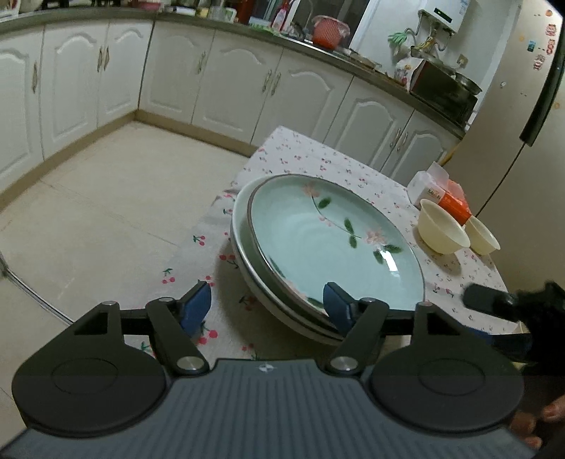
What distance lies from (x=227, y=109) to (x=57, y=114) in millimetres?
895

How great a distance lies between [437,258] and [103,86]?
1444 millimetres

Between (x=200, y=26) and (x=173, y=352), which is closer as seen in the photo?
(x=173, y=352)

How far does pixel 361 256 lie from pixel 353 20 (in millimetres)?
1950

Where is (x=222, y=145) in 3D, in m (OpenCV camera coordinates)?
(-0.267, -0.468, 1.477)

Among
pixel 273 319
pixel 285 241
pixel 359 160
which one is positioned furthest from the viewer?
pixel 359 160

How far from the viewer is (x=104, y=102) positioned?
1044mm

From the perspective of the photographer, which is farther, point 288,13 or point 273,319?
point 288,13

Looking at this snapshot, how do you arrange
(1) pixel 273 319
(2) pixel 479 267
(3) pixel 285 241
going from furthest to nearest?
(2) pixel 479 267, (3) pixel 285 241, (1) pixel 273 319

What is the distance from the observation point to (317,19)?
1.304 meters

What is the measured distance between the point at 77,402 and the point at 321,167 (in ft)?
1.357

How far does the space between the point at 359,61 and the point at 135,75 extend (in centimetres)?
136.0

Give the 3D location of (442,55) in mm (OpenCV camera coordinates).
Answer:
(1227, -1195, 1243)

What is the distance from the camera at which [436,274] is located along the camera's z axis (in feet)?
0.969

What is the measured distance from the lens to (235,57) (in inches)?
45.50

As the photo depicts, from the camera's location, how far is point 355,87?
116.6 centimetres

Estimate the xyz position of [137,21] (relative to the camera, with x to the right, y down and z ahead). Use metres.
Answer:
(-0.673, -1.050, 0.915)

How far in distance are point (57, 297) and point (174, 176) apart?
2.489 feet

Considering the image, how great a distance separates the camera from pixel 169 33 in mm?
1087

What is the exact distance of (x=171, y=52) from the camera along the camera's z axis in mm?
1158

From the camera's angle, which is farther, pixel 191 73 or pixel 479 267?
pixel 191 73

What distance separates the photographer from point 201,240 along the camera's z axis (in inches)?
8.01

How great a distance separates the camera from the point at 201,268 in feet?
0.601
